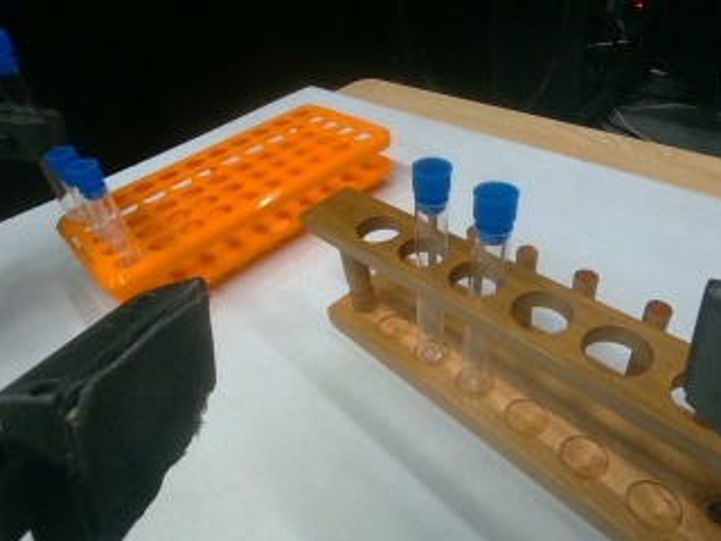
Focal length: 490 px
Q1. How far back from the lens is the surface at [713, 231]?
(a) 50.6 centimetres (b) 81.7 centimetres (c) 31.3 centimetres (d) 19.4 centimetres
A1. (c)

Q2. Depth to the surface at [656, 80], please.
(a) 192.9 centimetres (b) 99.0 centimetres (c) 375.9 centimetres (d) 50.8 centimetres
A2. (a)

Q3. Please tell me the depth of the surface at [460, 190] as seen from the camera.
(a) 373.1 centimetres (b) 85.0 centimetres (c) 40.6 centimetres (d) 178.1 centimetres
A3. (c)

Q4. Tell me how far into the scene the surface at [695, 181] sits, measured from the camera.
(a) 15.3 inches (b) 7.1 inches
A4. (a)

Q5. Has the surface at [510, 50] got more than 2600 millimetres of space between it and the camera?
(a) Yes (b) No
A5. (b)

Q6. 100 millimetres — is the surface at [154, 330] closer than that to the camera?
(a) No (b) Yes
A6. (b)

